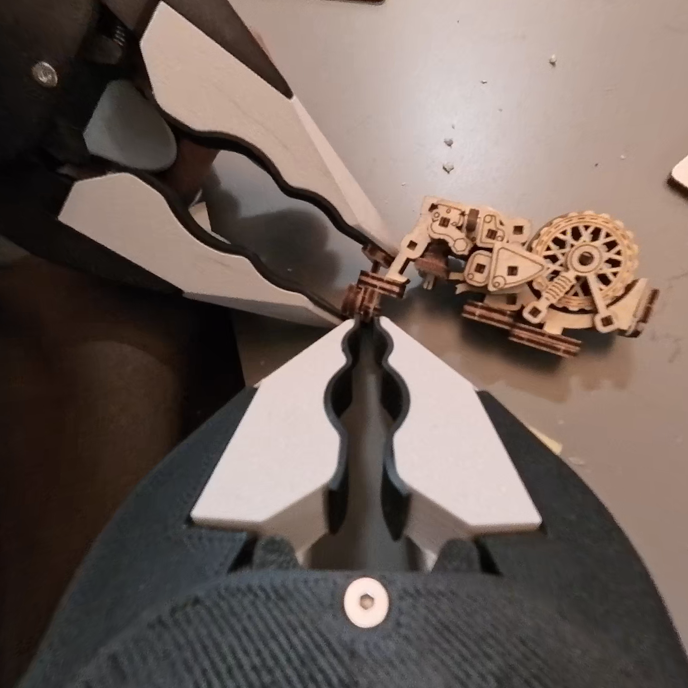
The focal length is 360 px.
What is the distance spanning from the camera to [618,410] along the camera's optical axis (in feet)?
0.407

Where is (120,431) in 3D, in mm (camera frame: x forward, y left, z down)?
(137, 80, 32)

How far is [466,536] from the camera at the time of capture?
0.200ft

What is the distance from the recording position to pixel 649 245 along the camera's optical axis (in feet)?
0.441

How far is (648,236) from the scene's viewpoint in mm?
135

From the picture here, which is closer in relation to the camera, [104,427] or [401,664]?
[401,664]

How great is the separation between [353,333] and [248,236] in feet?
0.318

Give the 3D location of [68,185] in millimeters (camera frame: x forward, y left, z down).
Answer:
(117, 83, -47)

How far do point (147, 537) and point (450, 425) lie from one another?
62mm

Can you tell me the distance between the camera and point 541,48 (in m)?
0.168

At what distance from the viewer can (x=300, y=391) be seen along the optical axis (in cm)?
9.4

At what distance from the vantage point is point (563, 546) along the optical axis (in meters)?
0.058

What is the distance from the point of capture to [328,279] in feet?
0.555

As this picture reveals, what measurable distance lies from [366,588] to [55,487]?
12.7 cm

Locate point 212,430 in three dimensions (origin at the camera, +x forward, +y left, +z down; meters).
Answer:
(0.084, 0.029, 0.020)

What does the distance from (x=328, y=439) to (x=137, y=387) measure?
0.319ft

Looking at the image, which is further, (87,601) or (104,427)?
(104,427)

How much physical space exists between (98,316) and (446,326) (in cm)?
13.9

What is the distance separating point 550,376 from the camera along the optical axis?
13.3cm

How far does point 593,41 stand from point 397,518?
0.722ft
